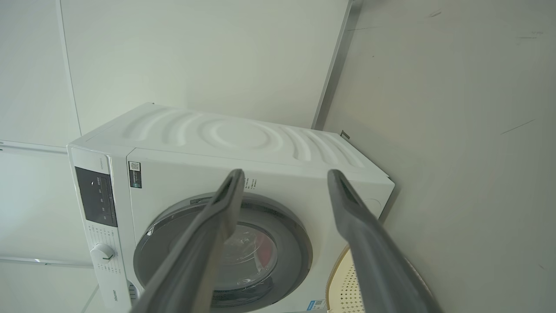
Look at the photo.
The distance from the camera to the spot at pixel (412, 225) is 57 centimeters.
The distance from the camera to the spot at pixel (86, 29) is 78 centimeters.
The distance from the camera to the spot at pixel (402, 20) is 70 centimeters.
The distance from the camera to the spot at pixel (408, 133) is 62 centimeters.
The distance from the camera to the spot at pixel (475, 112) is 45 centimeters.
